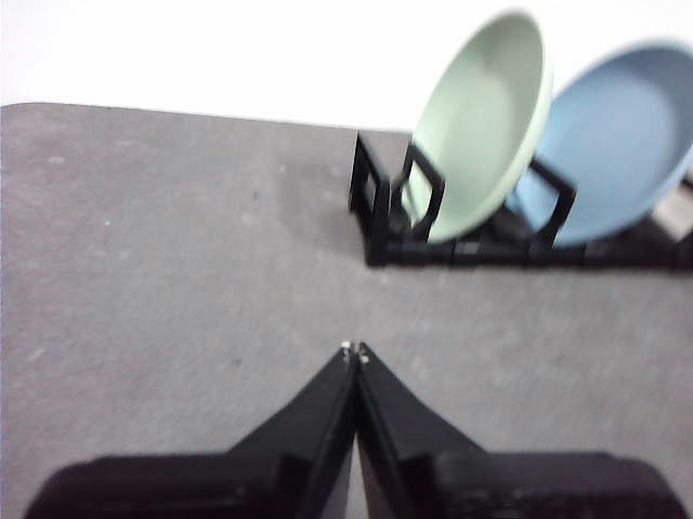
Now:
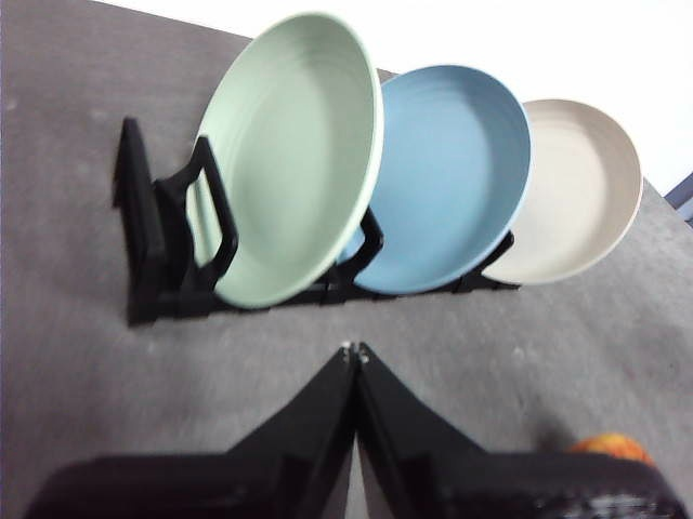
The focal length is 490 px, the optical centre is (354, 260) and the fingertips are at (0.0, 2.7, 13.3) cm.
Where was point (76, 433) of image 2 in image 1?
[335, 314]
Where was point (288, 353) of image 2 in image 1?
[497, 293]
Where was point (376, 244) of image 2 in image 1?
[568, 200]
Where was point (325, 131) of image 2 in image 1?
[508, 105]
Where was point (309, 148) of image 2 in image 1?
[496, 123]
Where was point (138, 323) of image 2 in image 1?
[373, 265]
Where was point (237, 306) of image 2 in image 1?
[447, 255]
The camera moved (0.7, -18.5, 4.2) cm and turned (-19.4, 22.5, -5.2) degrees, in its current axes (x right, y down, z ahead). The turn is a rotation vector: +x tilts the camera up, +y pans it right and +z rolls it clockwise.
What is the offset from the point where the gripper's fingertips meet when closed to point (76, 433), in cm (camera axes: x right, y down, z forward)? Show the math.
Match in image 1: (335, 314)
Lens distortion: small
Without the rotation = (335, 314) rotated by (19.4, -22.5, 5.2) degrees = (126, 129)
Parallax in y = 129 - 433 = -304 px
Pixels from centre = 129 - 260 = -131 px
Depth = (focal length * move down - pixels from centre * move ahead) / parallax = (490 * (-18.5) - (-131) * 4.2) / (-304) = (-9065 - (-550.2)) / (-304) = -8514.8 / (-304) = 28.0 cm
Right of the camera = (x - centre x) * depth / focal length = (76 - 354) * 28.0 / 490 = -15.9 cm
Down from the camera = (y - centre y) * depth / focal length = (433 - 260) * 28.0 / 490 = 9.9 cm
From the fingertips = (right, down, depth) - fingertips = (-15.9, 9.9, 28.0) - (0.0, 2.7, 13.3) = (-15.9, 7.2, 14.7) cm
Would closing now pinch that exact spot? no
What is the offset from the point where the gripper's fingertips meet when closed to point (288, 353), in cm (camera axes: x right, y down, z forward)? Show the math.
Match in image 1: (497, 293)
Lens distortion: small
Without the rotation = (497, 293) rotated by (19.4, -22.5, 5.2) degrees = (304, 128)
Parallax in y = 128 - 353 = -225 px
Pixels from centre = 128 - 260 = -132 px
Depth = (focal length * move down - pixels from centre * move ahead) / parallax = (490 * (-18.5) - (-132) * 4.2) / (-225) = (-9065 - (-554.4)) / (-225) = -8510.6 / (-225) = 37.8 cm
Right of the camera = (x - centre x) * depth / focal length = (288 - 354) * 37.8 / 490 = -5.1 cm
Down from the camera = (y - centre y) * depth / focal length = (353 - 260) * 37.8 / 490 = 7.2 cm
From the fingertips = (right, down, depth) - fingertips = (-5.1, 7.2, 37.8) - (0.0, 2.7, 13.3) = (-5.1, 4.5, 24.5) cm
Would closing now pinch that exact spot? no
